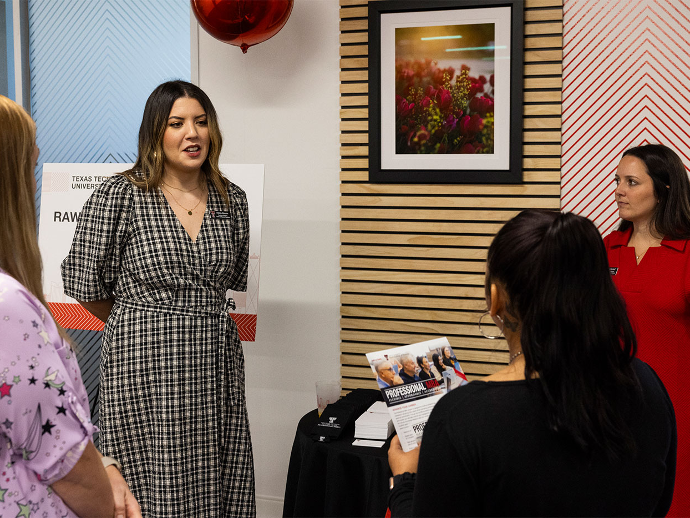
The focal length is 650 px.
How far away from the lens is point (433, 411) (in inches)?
45.4

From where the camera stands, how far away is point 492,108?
10.8ft

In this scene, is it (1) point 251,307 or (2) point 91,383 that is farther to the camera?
(2) point 91,383

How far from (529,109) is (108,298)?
2.16 meters

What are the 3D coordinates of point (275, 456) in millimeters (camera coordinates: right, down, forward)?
(-397, 1130, 3752)

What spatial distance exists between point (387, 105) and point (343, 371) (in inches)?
57.3

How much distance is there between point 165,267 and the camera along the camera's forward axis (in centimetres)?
245

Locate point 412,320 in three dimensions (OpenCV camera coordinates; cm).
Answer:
(36, 33, 351)

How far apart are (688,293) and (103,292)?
7.21 feet

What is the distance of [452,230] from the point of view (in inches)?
134

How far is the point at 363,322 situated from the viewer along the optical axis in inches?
141

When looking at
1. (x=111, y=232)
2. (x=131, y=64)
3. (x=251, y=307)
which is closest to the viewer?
(x=111, y=232)

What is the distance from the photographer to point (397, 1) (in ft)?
11.0

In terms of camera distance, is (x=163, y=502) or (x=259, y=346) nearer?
(x=163, y=502)

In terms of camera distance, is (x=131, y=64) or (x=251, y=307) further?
(x=131, y=64)

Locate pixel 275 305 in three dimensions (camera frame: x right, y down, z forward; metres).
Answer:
(-0.39, 0.26, 3.71)

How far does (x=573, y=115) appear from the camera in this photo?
322cm

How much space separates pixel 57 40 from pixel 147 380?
2661 millimetres

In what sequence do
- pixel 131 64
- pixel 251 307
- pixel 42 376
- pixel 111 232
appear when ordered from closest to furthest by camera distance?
pixel 42 376 → pixel 111 232 → pixel 251 307 → pixel 131 64

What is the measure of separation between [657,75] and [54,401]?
300 centimetres

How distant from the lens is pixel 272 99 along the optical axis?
11.9ft

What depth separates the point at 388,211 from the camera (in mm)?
3505

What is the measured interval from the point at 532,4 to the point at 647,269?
58.1 inches
